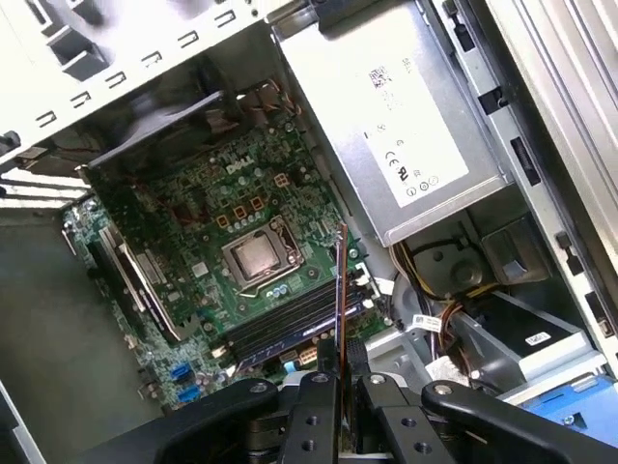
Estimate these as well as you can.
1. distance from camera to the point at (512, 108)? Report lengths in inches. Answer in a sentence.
Its depth is about 7.8 inches.
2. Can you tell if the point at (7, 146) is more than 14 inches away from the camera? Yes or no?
No.
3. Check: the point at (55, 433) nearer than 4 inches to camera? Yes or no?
No.
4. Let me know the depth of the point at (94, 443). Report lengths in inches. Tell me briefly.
Depth: 11.5 inches.
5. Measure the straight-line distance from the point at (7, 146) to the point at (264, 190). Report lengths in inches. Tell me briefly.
7.7 inches or so.
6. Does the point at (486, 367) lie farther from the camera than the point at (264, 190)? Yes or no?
No.
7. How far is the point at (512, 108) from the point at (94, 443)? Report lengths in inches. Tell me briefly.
Estimated: 14.4 inches.
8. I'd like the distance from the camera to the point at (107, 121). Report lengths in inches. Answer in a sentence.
It's 8.6 inches away.
